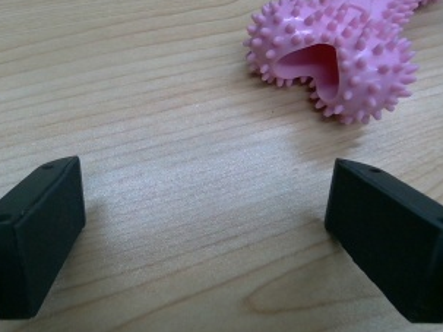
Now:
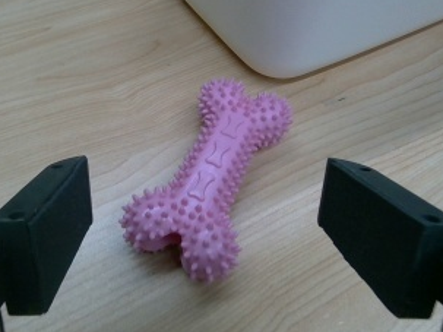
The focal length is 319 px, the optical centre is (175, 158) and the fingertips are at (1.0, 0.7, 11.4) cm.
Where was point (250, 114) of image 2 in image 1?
out of view
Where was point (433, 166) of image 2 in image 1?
out of view
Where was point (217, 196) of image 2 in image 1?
[386, 11]
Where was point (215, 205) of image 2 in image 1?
[385, 19]
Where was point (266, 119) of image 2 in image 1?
out of view
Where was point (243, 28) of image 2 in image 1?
out of view
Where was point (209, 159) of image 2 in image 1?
out of view
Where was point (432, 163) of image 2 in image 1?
out of view
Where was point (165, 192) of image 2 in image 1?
[314, 1]
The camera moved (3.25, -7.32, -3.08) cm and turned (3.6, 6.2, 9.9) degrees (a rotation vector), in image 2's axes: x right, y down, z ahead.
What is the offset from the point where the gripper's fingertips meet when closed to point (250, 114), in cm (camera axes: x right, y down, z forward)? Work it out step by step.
Same point in image 1: out of view, so can't triangulate
Estimated depth ≈ 17.8 cm
Right of the camera = (x - centre x) * depth / focal length = (250 - 175) * 17.8 / 319 = 4.2 cm
Down from the camera = (y - centre y) * depth / focal length = (114 - 158) * 17.8 / 319 = -2.5 cm
From the fingertips = (right, down, depth) - fingertips = (4.2, -2.5, 17.8) - (1.0, 0.7, 11.4) = (3.2, -3.2, 6.4) cm
Between the fingers? no
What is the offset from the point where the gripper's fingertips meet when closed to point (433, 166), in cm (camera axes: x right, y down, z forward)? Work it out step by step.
Same point in image 1: out of view, so can't triangulate
Estimated depth ≈ 19.3 cm
Right of the camera ≈ 15.8 cm
Down from the camera ≈ 0.5 cm
From the fingertips = (right, down, depth) - fingertips = (15.8, 0.5, 19.3) - (1.0, 0.7, 11.4) = (14.8, -0.2, 7.9) cm
Between the fingers? no
